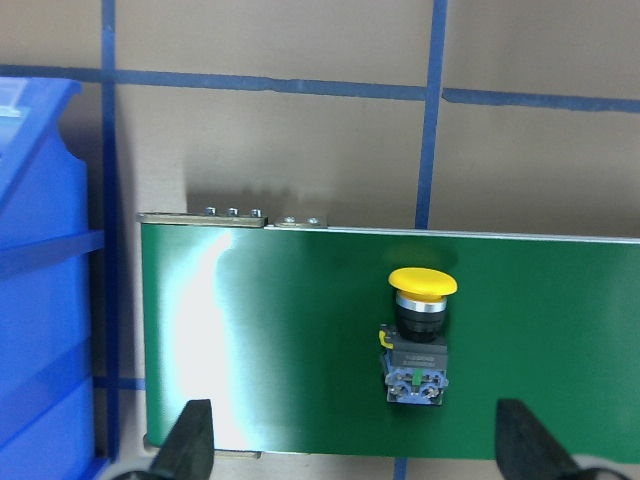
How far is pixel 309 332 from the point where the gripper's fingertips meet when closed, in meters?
0.139

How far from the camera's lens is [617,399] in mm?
301

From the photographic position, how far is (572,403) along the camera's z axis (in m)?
0.301

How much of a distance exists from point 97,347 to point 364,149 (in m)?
0.263

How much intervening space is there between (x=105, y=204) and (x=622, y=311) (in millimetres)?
368

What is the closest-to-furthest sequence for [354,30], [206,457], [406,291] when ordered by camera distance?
[206,457] < [406,291] < [354,30]

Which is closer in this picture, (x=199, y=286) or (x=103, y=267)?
(x=199, y=286)

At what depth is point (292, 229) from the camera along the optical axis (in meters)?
0.288

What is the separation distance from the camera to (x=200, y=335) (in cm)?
29.8

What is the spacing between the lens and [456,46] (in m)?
0.337

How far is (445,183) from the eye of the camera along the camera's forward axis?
1.154 feet

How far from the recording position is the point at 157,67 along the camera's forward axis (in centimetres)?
34.0

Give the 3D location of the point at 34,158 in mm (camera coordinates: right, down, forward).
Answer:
(-164, -48, 264)

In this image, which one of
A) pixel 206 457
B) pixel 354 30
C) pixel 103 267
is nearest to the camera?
pixel 206 457

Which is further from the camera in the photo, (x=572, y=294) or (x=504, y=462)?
(x=572, y=294)

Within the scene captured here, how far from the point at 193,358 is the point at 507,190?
257mm

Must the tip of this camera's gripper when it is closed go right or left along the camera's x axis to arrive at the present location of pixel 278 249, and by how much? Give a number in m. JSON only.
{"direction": "left", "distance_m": 0.040}

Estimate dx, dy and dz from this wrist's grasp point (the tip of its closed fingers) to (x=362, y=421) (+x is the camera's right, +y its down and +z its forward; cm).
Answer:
(1.4, 6.1, 14.5)

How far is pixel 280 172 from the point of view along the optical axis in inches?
13.83

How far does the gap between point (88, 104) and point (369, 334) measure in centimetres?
26.4

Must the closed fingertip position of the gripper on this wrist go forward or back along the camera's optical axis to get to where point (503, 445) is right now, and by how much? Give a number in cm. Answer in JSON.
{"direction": "back", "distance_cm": 2.1}

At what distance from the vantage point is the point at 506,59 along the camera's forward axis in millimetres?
339

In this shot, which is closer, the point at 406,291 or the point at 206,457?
the point at 206,457

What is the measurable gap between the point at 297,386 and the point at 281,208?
13.2cm

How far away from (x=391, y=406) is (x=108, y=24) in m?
0.335

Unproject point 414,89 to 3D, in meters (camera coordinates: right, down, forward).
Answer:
(0.068, -0.112, 0.342)

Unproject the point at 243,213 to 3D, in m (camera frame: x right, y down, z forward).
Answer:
(-0.061, -0.022, 0.355)
